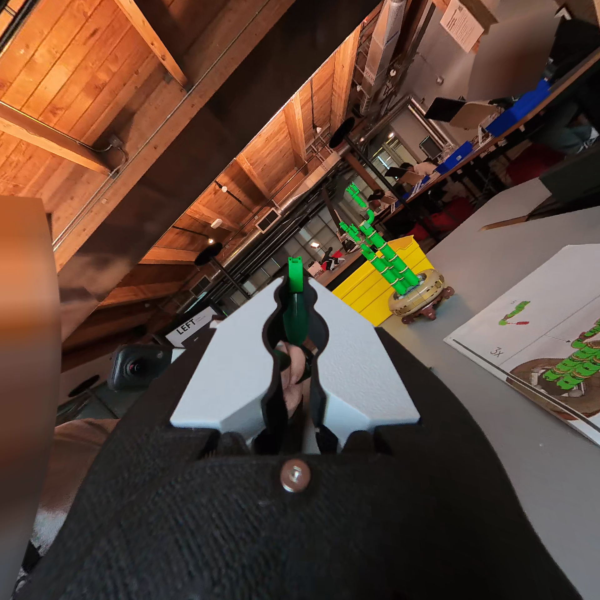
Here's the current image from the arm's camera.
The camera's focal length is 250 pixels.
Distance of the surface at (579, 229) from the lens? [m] Maybe 0.313 m.
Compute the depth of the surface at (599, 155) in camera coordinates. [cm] Approximately 31.4 cm.
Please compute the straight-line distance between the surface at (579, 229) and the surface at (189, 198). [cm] Around 318.9 cm.
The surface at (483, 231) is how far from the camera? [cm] It's 54.7 cm away.
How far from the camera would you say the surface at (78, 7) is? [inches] About 72.4 in from the camera.
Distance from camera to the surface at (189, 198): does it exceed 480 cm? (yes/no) No
